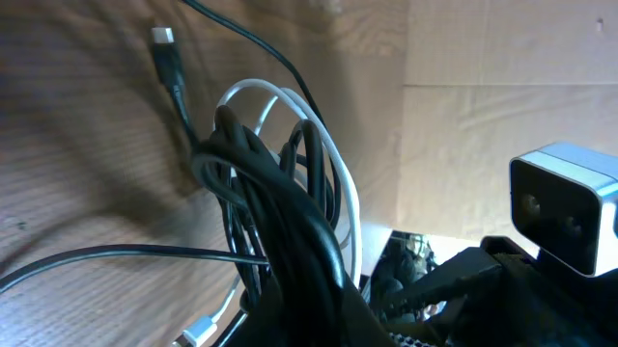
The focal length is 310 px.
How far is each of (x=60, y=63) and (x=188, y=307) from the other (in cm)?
14.9

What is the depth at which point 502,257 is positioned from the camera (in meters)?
0.163

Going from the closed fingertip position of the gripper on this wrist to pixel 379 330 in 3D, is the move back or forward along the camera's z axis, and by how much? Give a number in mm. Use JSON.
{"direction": "back", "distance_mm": 35}

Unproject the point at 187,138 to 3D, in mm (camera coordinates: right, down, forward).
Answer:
(-71, -20, 179)

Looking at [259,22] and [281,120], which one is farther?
[281,120]

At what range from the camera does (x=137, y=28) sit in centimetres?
14.5

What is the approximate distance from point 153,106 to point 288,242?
120 millimetres

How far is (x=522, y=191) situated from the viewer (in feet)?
0.455

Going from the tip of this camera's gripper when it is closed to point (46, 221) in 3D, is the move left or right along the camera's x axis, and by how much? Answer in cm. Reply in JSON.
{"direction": "left", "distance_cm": 10.2}

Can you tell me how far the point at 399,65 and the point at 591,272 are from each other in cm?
65.4

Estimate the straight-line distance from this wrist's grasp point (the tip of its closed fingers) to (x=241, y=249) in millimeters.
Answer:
98

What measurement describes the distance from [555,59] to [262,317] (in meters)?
0.838

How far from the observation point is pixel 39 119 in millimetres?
115

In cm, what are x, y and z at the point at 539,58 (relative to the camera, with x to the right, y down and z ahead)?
(49.0, -24.9, 66.7)

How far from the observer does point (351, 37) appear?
407mm

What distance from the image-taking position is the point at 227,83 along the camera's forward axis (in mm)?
204

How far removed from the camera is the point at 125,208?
0.491 ft

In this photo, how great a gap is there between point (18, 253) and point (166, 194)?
66 millimetres

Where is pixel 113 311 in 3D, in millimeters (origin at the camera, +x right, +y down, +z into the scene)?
(-96, 67, 150)

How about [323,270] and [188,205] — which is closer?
[323,270]

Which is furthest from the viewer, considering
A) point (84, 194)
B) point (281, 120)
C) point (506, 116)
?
point (506, 116)

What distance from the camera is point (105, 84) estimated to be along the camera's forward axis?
135 mm

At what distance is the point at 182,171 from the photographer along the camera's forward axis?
7.07 inches

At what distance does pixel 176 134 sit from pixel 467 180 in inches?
30.93

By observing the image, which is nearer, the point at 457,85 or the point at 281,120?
the point at 281,120

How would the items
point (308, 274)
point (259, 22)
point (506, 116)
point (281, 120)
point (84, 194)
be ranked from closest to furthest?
point (308, 274), point (84, 194), point (259, 22), point (281, 120), point (506, 116)

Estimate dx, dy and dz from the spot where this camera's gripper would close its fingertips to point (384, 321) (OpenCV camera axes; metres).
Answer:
(0.034, 0.033, 0.045)
